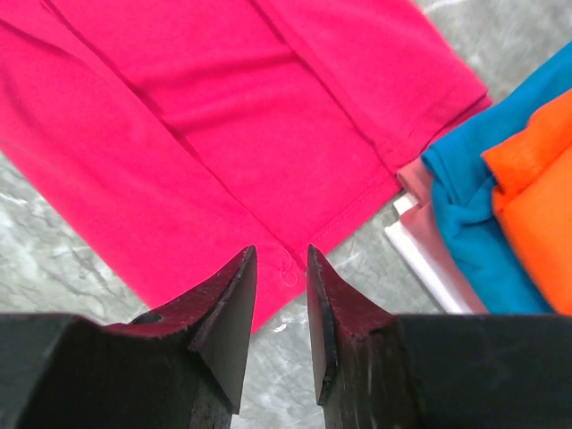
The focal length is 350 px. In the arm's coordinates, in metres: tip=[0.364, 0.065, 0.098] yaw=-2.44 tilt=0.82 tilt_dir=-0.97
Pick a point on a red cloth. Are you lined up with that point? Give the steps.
Red cloth: at (191, 131)
Spot straight below the gripper: (273, 233)
Offset right in the image ≈ -0.051 m
Offset up in the image ≈ 0.065 m
Image right, in the arm's axes = (cos(yaw), sin(yaw)) = (cos(-2.44), sin(-2.44)) = (-0.764, -0.645)
Image up, in the arm's axes = (-sin(yaw), cos(yaw)) = (0.645, -0.764)
Move = offset right * image right + offset up * image up = -0.051 * (-0.764, -0.645) + 0.065 * (0.645, -0.764) = (0.081, -0.017) m
New position = tip + move = (0.364, 0.065) + (0.081, -0.017) = (0.445, 0.048) m
Length of the move = sqrt(0.081^2 + (-0.017)^2) = 0.083 m
Lined up (within 0.02 m)? 0.083 >= 0.02, so no
